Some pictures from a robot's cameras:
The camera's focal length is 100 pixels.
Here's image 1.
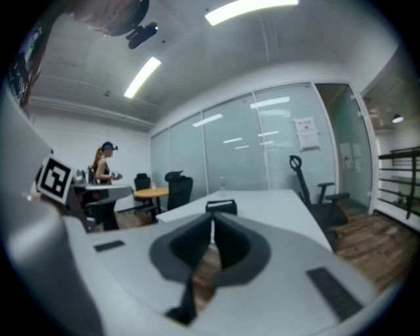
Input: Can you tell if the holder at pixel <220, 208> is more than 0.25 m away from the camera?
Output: Yes.
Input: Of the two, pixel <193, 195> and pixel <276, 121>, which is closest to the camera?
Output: Pixel <276, 121>.
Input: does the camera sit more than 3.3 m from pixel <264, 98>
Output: No.
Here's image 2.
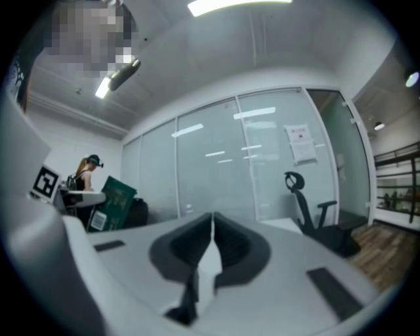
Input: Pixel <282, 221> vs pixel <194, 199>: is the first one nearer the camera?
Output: Yes.
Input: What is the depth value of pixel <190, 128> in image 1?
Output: 2.13 m.
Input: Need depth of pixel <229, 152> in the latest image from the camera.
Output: 1.24 m.
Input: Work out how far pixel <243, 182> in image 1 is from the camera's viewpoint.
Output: 1.55 m.
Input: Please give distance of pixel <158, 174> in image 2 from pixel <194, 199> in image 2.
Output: 0.83 m.
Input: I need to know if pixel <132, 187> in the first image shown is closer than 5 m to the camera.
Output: Yes.
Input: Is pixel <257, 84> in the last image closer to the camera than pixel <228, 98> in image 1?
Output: Yes.
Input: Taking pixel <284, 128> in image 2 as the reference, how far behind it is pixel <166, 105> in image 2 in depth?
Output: 0.82 m.
